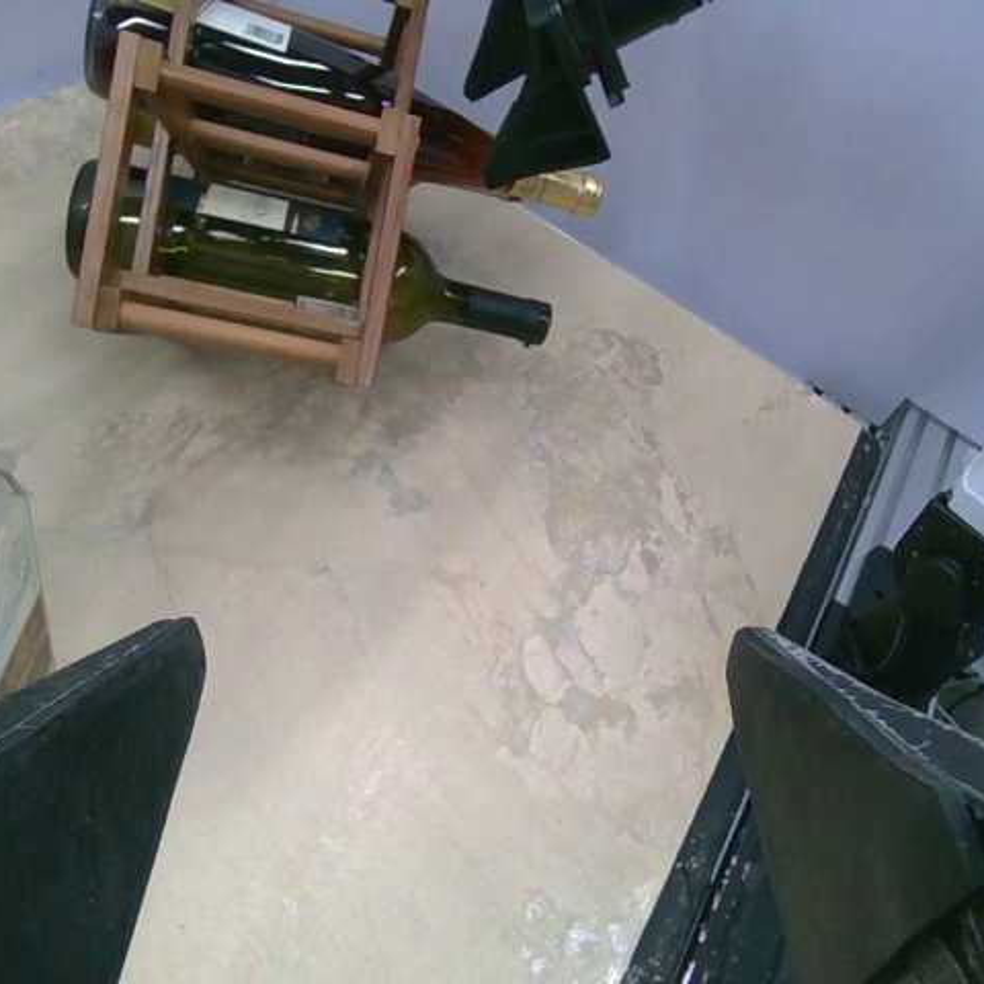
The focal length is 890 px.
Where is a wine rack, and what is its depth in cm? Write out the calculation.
Location: (136, 302)
Opposite edges: (101, 144), (406, 195)
Apparent size = sqrt((406 - 101)**2 + (195 - 144)**2) = 309 px
True size ~ 13.0 cm
Distance = focal length * true size / apparent size = 890 * 13.0 / 309 = 37.4 cm
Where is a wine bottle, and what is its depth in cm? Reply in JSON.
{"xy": [244, 240], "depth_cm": 51.5}
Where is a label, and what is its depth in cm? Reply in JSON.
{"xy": [269, 39], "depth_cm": 50.8}
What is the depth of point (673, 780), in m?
0.507
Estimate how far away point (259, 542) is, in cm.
51.8
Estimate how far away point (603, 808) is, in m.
0.483
